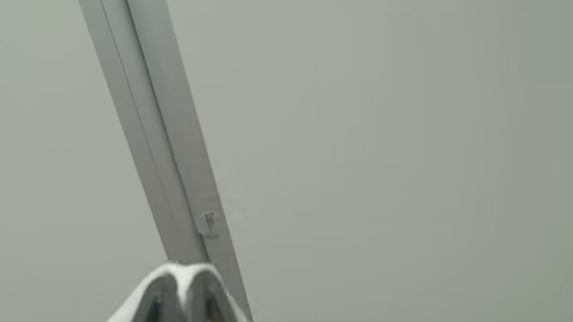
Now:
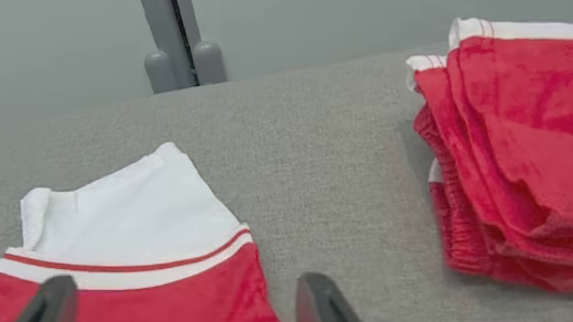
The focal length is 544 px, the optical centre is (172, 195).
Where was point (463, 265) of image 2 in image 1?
out of view
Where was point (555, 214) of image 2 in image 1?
out of view
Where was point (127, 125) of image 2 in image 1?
out of view
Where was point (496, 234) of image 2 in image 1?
out of view
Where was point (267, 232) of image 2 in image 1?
out of view
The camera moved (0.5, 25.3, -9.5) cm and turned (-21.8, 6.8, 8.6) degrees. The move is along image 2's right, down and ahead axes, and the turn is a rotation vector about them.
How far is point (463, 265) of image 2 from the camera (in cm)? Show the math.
Match in image 1: out of view, so can't triangulate
Depth by eye ≈ 23.4 cm
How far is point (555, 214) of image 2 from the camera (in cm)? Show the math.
Match in image 1: out of view, so can't triangulate
Depth by eye ≈ 20.1 cm
